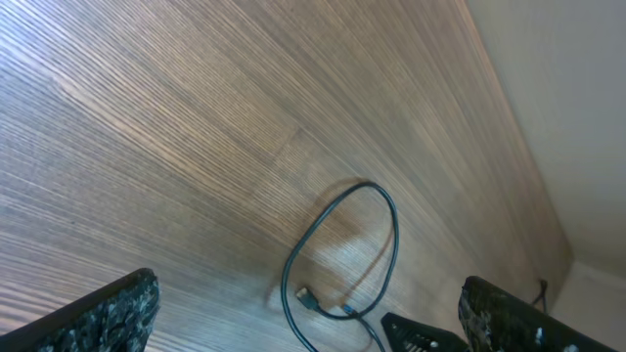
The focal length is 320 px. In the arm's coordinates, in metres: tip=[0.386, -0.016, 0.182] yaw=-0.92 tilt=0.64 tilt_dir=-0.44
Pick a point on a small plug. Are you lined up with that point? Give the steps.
Small plug: at (305, 296)
Spot straight below the gripper: (179, 180)
Offset right in the image ≈ 0.124 m
Offset up in the image ≈ -0.144 m
Image right, in the arm's axes = (cos(yaw), sin(yaw)) = (cos(-0.92), sin(-0.92)) = (0.606, -0.796)
Image up, in the arm's axes = (-sin(yaw), cos(yaw)) = (0.796, 0.606)
Move = offset right × image right + offset up × image up = 0.124 × (0.606, -0.796) + (-0.144) × (0.796, 0.606) = (-0.039, -0.186) m
Goal = tip + move = (0.386, -0.016) + (-0.039, -0.186) = (0.347, -0.202) m
Length of the move = √((-0.039)² + (-0.186)²) = 0.190 m
Lined up (within 0.02 m)? 0.190 ≥ 0.02, so no
